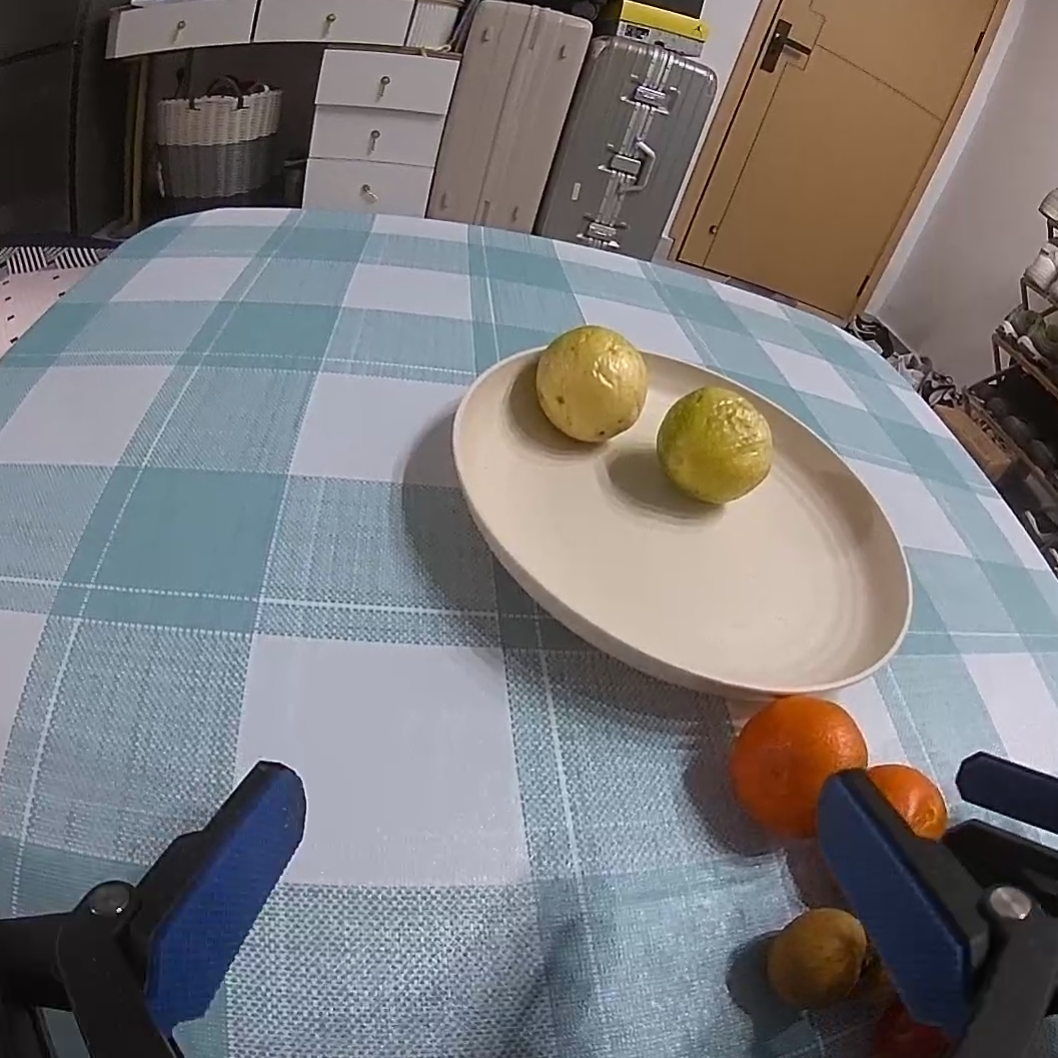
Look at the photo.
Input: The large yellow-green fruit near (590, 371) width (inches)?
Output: about 1.8 inches
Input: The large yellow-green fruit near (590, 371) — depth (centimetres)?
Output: about 23.3 centimetres
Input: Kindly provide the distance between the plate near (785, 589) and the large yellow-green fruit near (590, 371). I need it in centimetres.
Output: about 11.7 centimetres
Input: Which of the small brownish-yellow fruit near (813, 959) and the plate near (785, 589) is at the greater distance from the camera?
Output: the plate
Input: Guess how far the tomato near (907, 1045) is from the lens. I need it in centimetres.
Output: about 11.7 centimetres
